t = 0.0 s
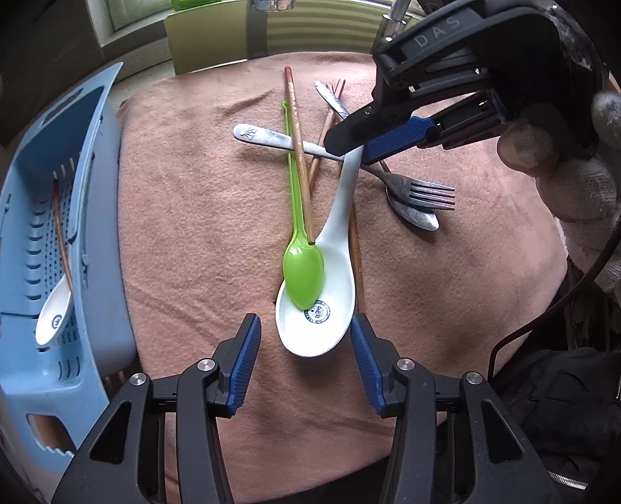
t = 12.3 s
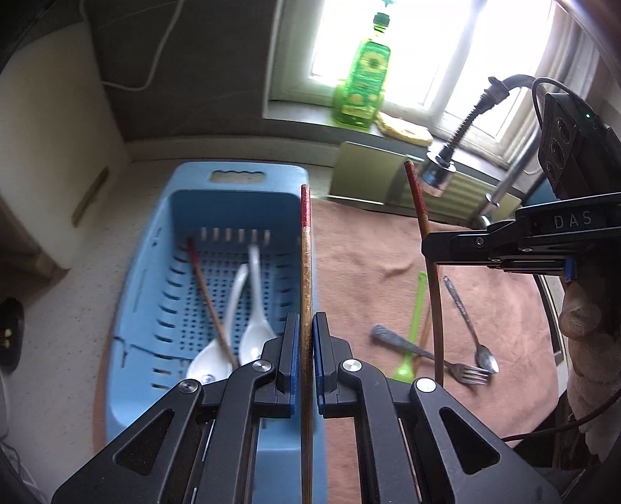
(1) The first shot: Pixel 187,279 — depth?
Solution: The depth is 5.4 inches.
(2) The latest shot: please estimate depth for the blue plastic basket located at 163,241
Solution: It's 9.6 inches away.
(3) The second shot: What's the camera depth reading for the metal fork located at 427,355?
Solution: 9.3 inches.
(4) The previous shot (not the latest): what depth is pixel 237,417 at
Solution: 4.7 inches or so.
